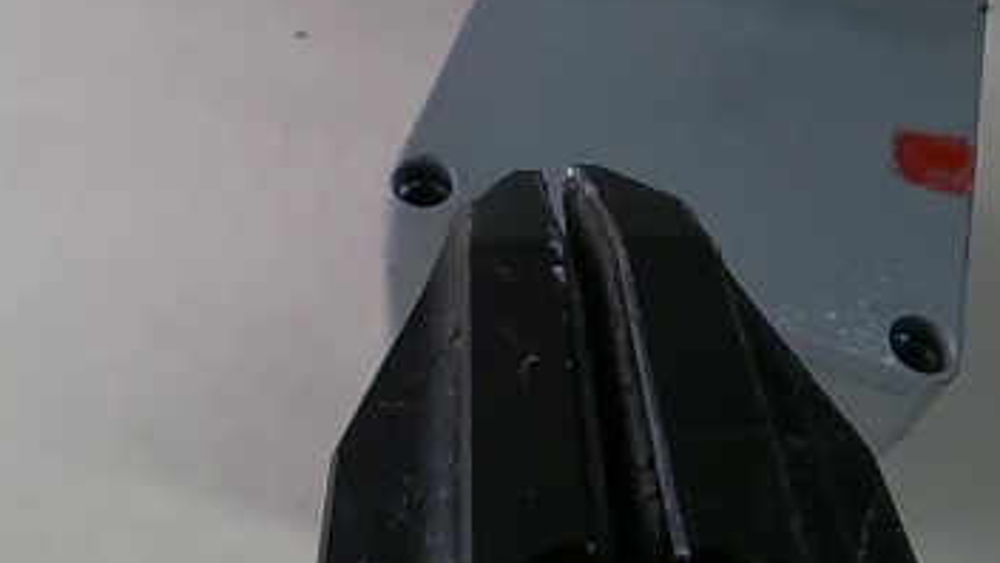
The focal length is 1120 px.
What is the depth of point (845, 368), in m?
0.13
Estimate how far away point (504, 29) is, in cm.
15.9
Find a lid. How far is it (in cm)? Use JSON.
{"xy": [720, 109], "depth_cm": 15.3}
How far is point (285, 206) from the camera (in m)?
0.20
